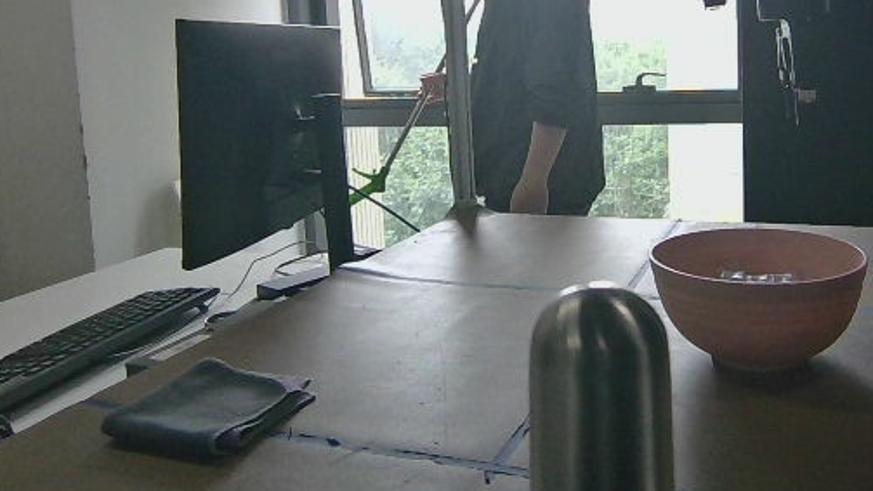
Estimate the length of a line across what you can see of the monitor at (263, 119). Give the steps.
Real size ≈ 31.6 cm
Opposite edges: (260, 24), (267, 235)
Size in pixels = √((267 - 260)² + (235 - 24)²) = 211 px
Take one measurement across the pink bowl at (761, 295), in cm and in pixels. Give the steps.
Real size ≈ 16.7 cm
Opposite edges: (662, 299), (858, 299)
Size in pixels = 858 - 662 = 196 px
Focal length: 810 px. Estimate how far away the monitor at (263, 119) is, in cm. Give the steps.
Depth = focal length · real size / size in pixels = 810 · 31.6 / 211 = 121.3 cm
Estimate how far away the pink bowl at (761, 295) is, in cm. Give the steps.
Depth = focal length · real size / size in pixels = 810 · 16.7 / 196 = 69.0 cm
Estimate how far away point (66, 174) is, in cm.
226.2
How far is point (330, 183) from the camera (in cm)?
127.8
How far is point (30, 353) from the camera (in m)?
1.061
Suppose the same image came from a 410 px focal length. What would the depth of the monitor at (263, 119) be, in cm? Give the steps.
Depth = focal length · real size / size in pixels = 410 · 31.6 / 211 = 61.4 cm
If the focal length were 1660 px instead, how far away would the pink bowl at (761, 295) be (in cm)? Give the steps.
Depth = focal length · real size / size in pixels = 1660 · 16.7 / 196 = 141.4 cm
